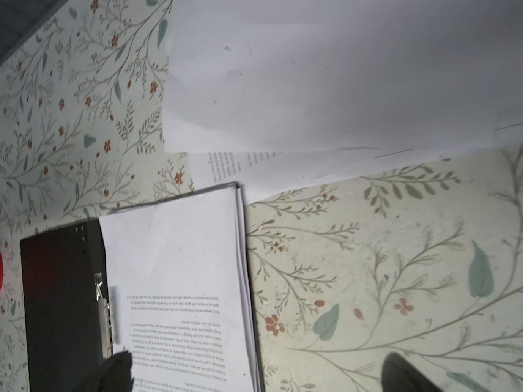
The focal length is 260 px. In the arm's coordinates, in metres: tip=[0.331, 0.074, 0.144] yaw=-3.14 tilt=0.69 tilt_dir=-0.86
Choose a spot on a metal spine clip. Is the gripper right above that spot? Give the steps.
Metal spine clip: pixel (104, 310)
Spot straight below the gripper: (330, 292)
Error right in the image ≈ -0.290 m
Error up in the image ≈ -0.050 m
Image right, in the arm's axes = (cos(yaw), sin(yaw)) = (cos(-3.14), sin(-3.14)) = (-1.000, -0.002)
Image up, in the arm's axes = (-sin(yaw), cos(yaw)) = (0.002, -1.000)
Move = error right × image right + error up × image up = -0.290 × (-1.000, -0.002) + (-0.050) × (0.002, -1.000) = (0.290, 0.051) m
New position = tip + move = (0.331, 0.074) + (0.290, 0.051) = (0.621, 0.125) m
Distance to move = √(0.290² + 0.051²) = 0.294 m
Lined up (within 0.02 m)? 0.294 ≥ 0.02, so no
